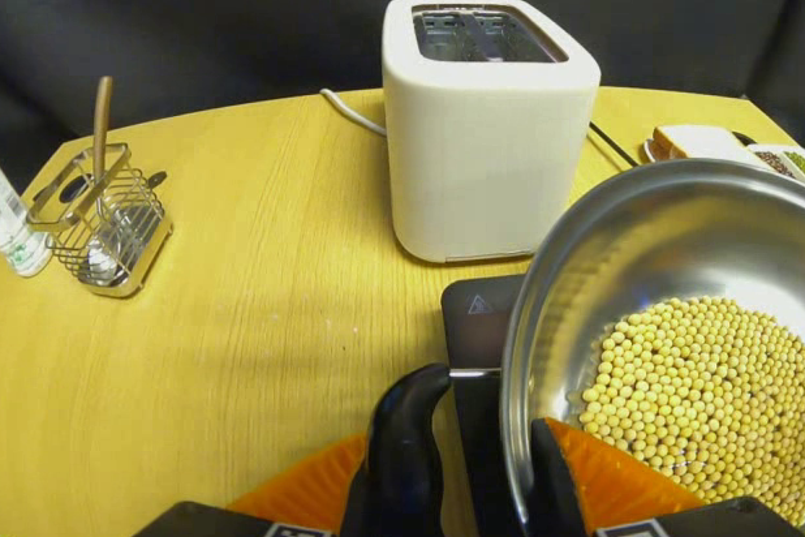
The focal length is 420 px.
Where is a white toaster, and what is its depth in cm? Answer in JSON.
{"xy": [485, 134], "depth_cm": 21.6}
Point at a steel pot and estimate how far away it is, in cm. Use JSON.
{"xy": [700, 232], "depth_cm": 20.5}
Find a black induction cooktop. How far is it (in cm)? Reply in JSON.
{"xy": [476, 317], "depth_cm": 21.6}
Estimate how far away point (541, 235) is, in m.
0.289
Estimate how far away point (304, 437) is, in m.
0.213
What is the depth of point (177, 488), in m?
0.172
